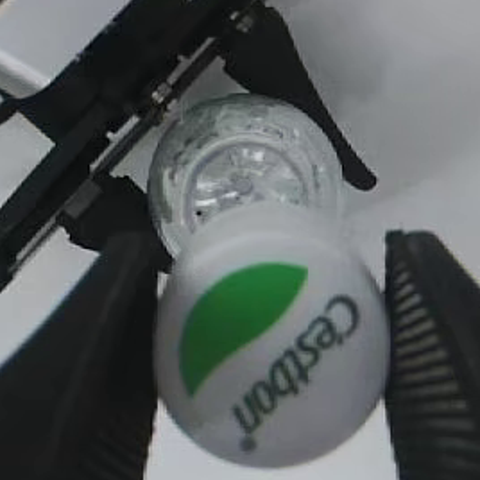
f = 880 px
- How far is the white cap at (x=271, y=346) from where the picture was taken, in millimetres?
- Around 108 mm.
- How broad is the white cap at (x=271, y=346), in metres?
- Around 0.029 m across.
